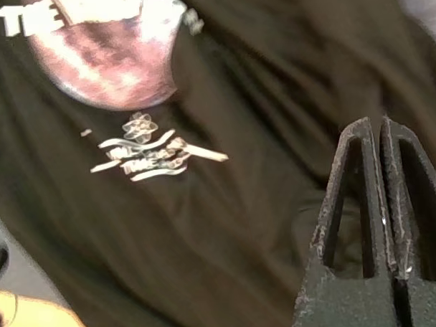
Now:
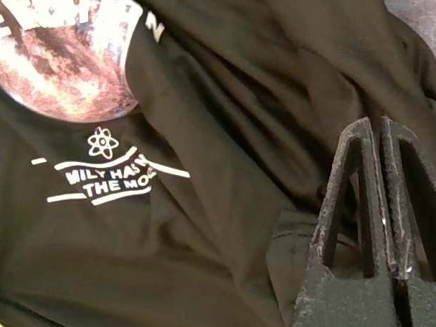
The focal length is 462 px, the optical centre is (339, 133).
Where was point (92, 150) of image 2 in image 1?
[132, 133]
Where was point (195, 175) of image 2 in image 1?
[227, 155]
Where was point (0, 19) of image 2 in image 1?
[54, 12]
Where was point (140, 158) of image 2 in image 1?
[177, 140]
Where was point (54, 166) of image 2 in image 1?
[98, 145]
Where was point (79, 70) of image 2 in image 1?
[123, 60]
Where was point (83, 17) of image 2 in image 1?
[130, 13]
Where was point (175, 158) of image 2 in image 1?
[208, 141]
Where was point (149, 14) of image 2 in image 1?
[191, 11]
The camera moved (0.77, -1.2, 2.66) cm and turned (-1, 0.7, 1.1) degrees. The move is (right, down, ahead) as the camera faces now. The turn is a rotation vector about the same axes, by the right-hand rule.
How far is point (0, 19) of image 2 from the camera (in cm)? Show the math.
Match in image 1: (54, 12)
Lens distortion: too large to triangulate
Depth: about 25.7 cm
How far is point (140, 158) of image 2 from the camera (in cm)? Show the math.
Match in image 1: (177, 140)
Lens distortion: small
With the camera's turn undone = (177, 140) rotated by (1, -0.7, -1.1) degrees = (171, 135)
Shift in x = 171 - 140 = 31 px
Pixels from centre = 171 - 339 = -168 px
Depth = (focal length * move right - pixels from centre * move ahead) / shift = (462 * 0.77 - (-168) * 2.66) / 31 = (355.74 - (-446.88)) / 31 = 802.62 / 31 = 25.9 cm
